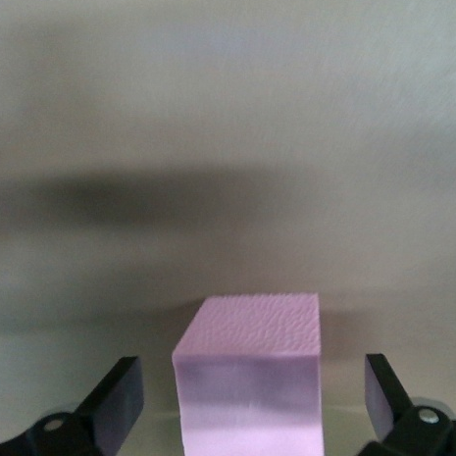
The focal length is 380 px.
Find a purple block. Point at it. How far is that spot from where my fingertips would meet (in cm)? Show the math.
Where the fingertips would meet: pixel (255, 360), depth ≈ 16.4 cm
Purple block: pixel (245, 357), depth ≈ 14.0 cm
Ahead = object depth - fingertip depth = 14.0 - 16.4 = -2.4 cm
Right of the fingertips ≈ -0.2 cm
Down from the fingertips ≈ -1.0 cm
Distance = √(ahead² + right² + down²) = √((-2.4)² + (-0.2)² + (-1.0)²) = 2.6 cm
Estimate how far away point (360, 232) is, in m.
0.188
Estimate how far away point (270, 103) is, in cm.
17.6
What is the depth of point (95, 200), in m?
0.192
